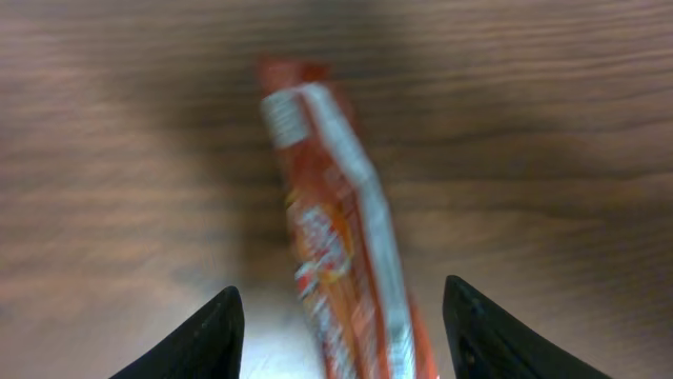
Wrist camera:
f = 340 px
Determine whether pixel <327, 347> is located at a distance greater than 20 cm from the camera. No.
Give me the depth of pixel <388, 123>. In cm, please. About 17.4 cm from the camera.
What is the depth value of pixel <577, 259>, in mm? It's roughly 172 mm from the lens.
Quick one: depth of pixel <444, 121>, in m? It's 0.177 m away.
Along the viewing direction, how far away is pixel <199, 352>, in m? Roughly 0.063 m from the viewpoint.
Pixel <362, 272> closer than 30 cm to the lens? Yes.
